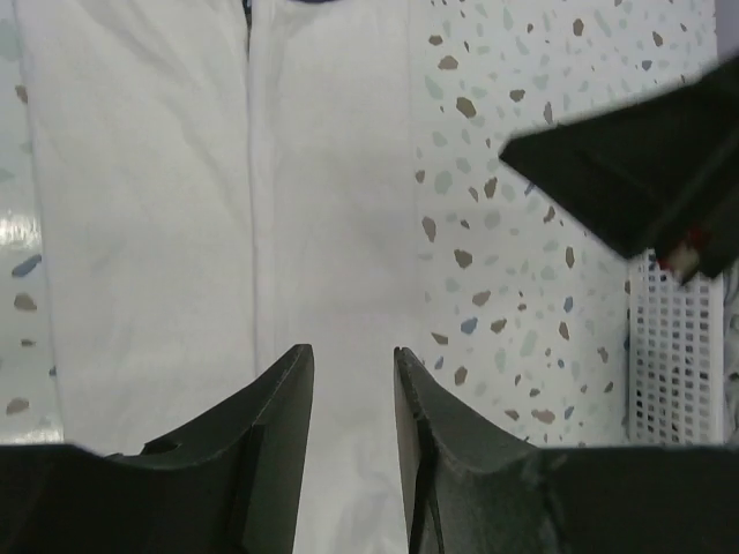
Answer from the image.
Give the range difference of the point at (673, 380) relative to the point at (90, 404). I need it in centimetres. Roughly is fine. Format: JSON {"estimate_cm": 15}
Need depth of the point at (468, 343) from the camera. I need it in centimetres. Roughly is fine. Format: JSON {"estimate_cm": 38}
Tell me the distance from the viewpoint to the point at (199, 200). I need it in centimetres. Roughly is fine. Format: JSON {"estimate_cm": 28}
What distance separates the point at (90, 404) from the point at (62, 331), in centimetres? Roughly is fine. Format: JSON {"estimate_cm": 4}
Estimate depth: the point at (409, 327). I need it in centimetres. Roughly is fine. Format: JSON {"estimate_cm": 35}
